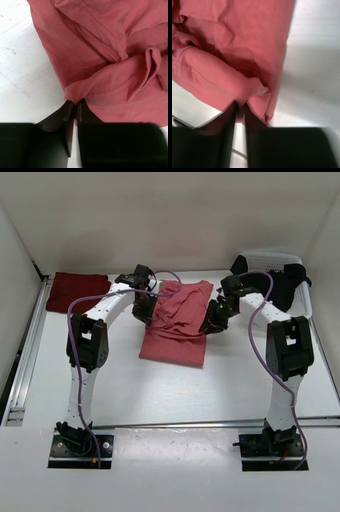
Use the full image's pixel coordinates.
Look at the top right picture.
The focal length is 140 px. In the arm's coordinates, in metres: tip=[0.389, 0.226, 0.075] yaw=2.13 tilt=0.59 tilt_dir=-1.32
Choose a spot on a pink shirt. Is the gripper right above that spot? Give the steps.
Pink shirt: at (232, 52)
Going straight down, the gripper lands at: (261, 78)
Gap right in the image: about -0.046 m
Gap up in the image: about 0.025 m
Image right, in the arm's axes = (cos(yaw), sin(yaw)) = (cos(2.13), sin(2.13)) = (-0.531, 0.848)
Image up, in the arm's axes = (-sin(yaw), cos(yaw)) = (-0.848, -0.531)
Move = gap right * image right + gap up * image up = -0.046 * (-0.531, 0.848) + 0.025 * (-0.848, -0.531) = (0.003, -0.052) m
New position = tip + move = (0.389, 0.226) + (0.003, -0.052) = (0.392, 0.174) m
Distance to move = sqrt(0.003^2 + (-0.052)^2) = 0.052 m
Lined up (within 0.02 m)? 0.052 >= 0.02, so no
